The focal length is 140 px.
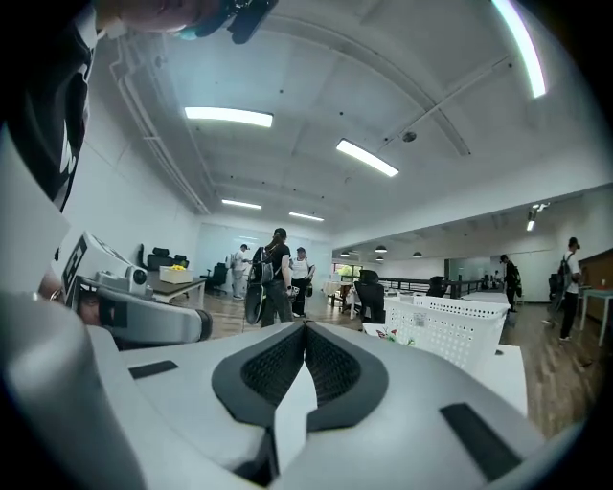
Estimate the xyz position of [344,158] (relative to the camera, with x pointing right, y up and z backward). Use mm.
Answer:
(868, 2118, -2973)

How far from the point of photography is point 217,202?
15.716 feet

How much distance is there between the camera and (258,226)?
5.17 meters

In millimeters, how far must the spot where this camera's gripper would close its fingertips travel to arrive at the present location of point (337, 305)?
4820

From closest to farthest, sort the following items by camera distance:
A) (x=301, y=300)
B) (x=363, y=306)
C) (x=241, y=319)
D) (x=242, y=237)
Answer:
1. (x=363, y=306)
2. (x=241, y=319)
3. (x=301, y=300)
4. (x=242, y=237)

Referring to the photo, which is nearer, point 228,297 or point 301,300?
point 301,300

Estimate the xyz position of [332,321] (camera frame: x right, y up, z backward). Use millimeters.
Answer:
(572, -1587, -2975)

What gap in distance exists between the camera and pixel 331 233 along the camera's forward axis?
5957 millimetres

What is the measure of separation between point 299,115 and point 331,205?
359.8 centimetres

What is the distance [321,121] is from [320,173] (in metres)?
1.60

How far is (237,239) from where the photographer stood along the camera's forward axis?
4.88 m

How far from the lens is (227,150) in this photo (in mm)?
2866

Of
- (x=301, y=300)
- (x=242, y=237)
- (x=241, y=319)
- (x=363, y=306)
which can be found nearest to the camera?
(x=363, y=306)

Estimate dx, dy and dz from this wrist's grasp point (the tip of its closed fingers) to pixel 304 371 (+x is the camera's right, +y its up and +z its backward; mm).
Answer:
(-1, -306, -242)

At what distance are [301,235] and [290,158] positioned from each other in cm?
294.3

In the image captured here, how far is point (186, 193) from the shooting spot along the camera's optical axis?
306.2 cm

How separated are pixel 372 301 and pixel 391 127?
2990 millimetres

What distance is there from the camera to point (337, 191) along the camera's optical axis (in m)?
4.43

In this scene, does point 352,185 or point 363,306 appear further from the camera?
point 352,185

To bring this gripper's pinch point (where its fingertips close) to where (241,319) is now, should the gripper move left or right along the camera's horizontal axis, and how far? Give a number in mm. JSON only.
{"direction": "left", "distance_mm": 1229}

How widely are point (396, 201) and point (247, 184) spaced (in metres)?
4.55

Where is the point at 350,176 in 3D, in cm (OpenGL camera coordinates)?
(117.0, 198.0, -358.7)

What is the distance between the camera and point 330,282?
430.5cm

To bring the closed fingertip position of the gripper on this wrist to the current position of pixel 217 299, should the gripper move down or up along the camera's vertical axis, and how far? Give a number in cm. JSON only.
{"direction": "down", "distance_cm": 131.0}

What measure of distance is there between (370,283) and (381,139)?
2.72 meters

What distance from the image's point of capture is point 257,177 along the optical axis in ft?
13.15

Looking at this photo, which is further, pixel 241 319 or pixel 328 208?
pixel 328 208
